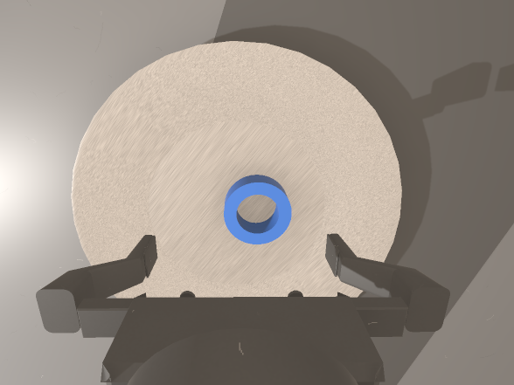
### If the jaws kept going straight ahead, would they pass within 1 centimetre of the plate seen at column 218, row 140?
no

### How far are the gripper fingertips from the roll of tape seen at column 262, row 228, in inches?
Roughly 4.0 inches.

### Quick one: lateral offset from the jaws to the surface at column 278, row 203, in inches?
About 1.1 inches to the right.

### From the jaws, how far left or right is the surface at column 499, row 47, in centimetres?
Just about 17.9 centimetres to the right.

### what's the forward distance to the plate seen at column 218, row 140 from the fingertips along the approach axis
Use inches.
Approximately 4.1 inches.

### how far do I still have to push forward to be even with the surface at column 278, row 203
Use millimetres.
I'd say 85 millimetres.

